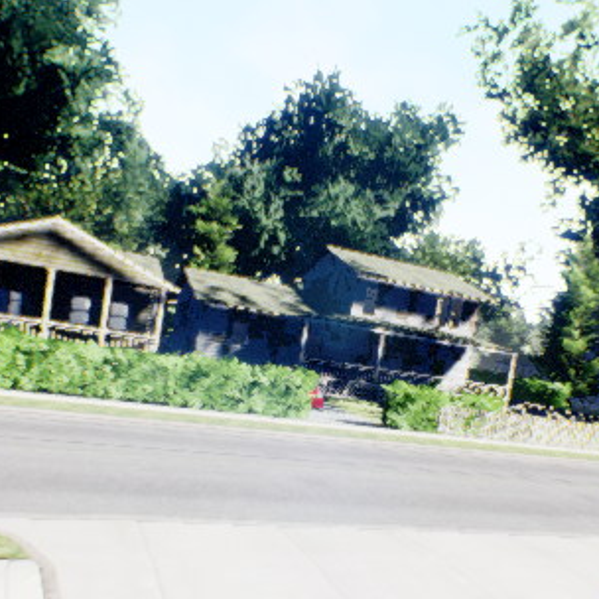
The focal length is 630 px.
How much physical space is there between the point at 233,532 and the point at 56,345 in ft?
43.5

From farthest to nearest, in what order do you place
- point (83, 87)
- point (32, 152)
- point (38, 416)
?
point (32, 152)
point (83, 87)
point (38, 416)

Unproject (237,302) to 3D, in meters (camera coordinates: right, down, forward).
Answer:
(-3.75, 0.43, 39.75)

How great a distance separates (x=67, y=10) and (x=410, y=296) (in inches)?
1476

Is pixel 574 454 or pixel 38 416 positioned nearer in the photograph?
pixel 38 416

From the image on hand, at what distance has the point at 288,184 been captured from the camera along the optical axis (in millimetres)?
63819

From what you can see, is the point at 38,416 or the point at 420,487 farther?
the point at 38,416

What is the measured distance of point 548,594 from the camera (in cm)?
818

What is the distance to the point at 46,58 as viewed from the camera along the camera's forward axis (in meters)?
55.7

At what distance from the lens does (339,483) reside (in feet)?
44.2

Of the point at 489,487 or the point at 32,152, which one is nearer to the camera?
the point at 489,487

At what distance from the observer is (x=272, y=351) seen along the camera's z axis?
135ft

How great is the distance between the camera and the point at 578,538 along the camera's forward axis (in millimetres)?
11453

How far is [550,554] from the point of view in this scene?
999 cm

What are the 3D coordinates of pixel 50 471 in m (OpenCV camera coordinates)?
(-4.39, 3.11, 11.13)

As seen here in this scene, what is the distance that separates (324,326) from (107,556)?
35.2m

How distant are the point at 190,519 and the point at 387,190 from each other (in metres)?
53.0

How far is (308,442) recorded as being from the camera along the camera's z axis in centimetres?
1874

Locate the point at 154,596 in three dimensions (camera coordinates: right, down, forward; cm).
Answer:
(-155, 322, 654)

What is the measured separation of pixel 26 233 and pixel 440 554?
84.5ft

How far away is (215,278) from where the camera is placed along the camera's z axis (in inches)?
1720

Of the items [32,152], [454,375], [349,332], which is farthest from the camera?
[32,152]

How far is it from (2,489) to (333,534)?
16.9 feet
